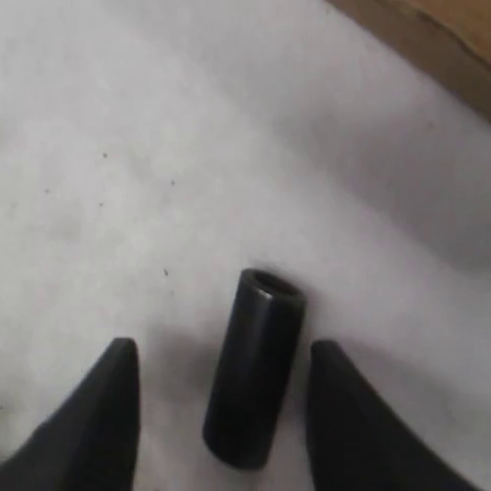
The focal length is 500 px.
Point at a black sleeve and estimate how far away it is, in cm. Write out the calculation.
Location: (258, 358)
Opposite edges: (229, 465), (277, 276)
Size in pixels = √((277 − 229)² + (465 − 276)²) = 195 px
True size ≈ 4.4 cm
Depth = focal length × true size ÷ size in pixels = 500 × 4.4 ÷ 195 = 11.3 cm
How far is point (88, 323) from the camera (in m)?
0.133
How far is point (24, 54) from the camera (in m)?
0.126
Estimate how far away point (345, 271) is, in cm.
12.3
